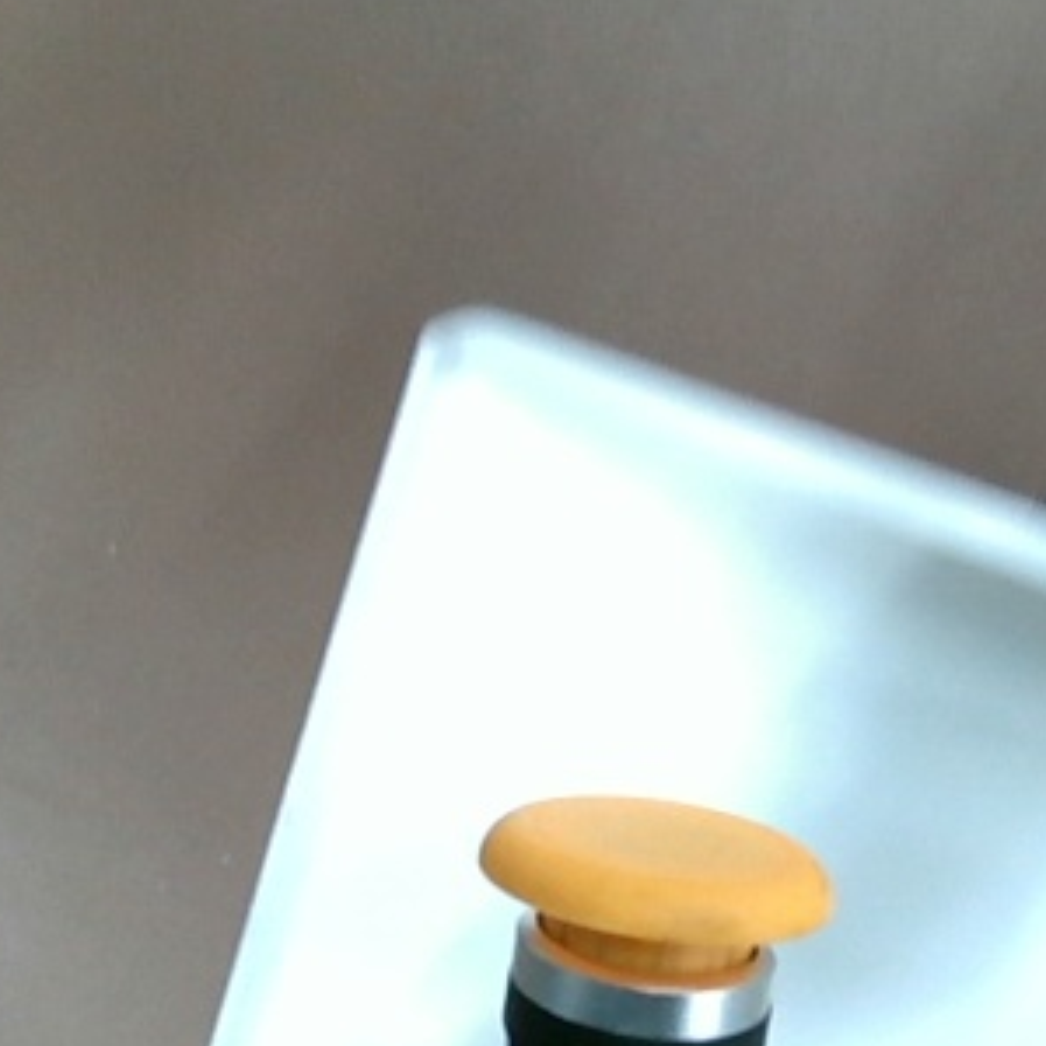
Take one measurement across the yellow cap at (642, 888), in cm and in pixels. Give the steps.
True size ≈ 3.5 cm
Endpoints: (505, 888), (830, 888)
Apparent size = 830 − 505 = 325 px
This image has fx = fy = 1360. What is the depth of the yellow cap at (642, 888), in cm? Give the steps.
Distance from the camera = focal length × true size / apparent size = 1360 × 3.5 / 325 = 14.6 cm
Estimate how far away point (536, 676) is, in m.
0.216
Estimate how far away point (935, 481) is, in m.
0.425
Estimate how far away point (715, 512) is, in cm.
20.9
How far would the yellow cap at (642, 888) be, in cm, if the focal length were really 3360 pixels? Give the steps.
Distance from the camera = focal length × true size / apparent size = 3360 × 3.5 / 325 = 36.2 cm
